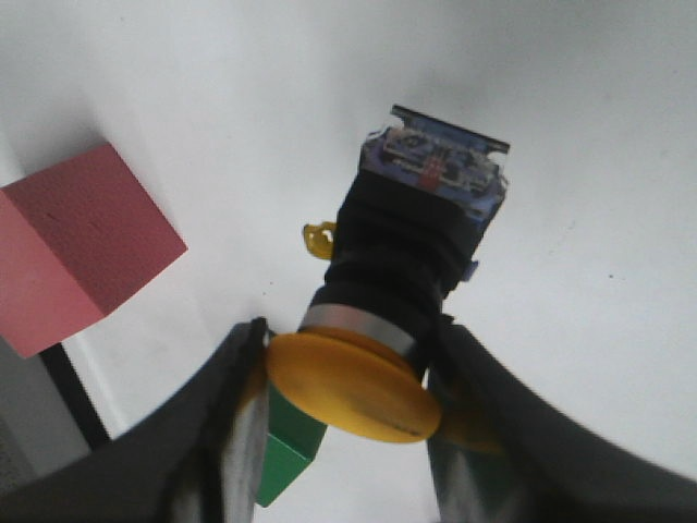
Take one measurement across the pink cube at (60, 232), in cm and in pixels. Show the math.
Actual size ≈ 5.7 cm
Opposite edges: (30, 177), (106, 314)
Size in pixels = √((106 - 30)² + (314 - 177)²) = 157 px
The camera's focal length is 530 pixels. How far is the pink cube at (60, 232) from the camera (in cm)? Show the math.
Depth = focal length · actual size / size in pixels = 530 · 5.7 / 157 = 19.2 cm
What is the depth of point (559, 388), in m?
0.228
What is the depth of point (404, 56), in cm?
19.0
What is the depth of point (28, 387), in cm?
29.9
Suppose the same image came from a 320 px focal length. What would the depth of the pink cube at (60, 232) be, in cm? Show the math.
Depth = focal length · actual size / size in pixels = 320 · 5.7 / 157 = 11.6 cm
